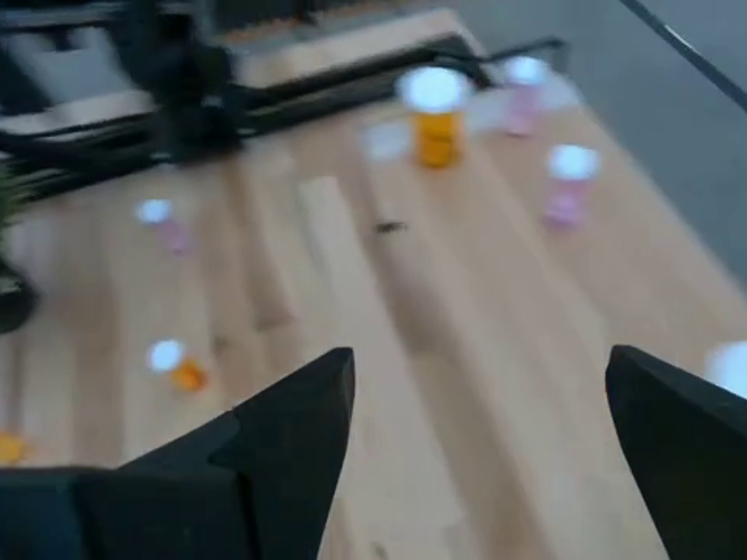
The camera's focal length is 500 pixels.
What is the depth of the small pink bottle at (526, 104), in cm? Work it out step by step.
Physical span ≈ 6.3 cm
Edge pixels: (526, 56), (526, 134)
Span in the image = 134 − 56 = 78 px
Depth = focal length × physical span ÷ span in the image = 500 × 6.3 ÷ 78 = 40.4 cm
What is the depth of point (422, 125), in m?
0.383
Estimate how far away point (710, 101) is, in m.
1.916
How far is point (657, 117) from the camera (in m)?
1.874
